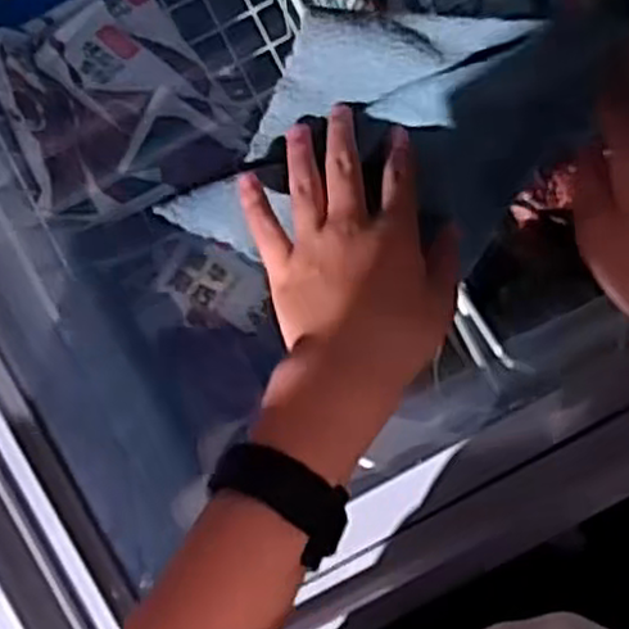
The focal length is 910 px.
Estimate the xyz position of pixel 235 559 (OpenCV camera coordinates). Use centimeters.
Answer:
(-2.9, 9.3, 36.0)

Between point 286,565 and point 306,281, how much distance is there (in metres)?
0.145

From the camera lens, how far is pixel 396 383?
1.439 ft

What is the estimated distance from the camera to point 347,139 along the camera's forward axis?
0.514 metres

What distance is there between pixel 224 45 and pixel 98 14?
0.373ft

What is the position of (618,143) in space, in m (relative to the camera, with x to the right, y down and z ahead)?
(0.150, -0.085, 0.430)

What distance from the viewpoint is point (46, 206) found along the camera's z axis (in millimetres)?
757

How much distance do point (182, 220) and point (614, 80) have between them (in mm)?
253

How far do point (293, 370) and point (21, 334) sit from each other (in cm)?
26.5

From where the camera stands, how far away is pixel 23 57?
2.555 feet

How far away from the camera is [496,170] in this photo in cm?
52.8

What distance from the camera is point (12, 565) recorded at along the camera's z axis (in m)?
0.557

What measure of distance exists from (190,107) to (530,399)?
39.6cm

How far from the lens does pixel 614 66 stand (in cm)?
44.1

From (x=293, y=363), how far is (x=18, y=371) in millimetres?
234

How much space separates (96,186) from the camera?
81.5 centimetres

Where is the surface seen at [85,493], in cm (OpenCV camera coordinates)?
(-13.9, 10.9, 58.4)

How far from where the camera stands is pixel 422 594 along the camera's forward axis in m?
0.532
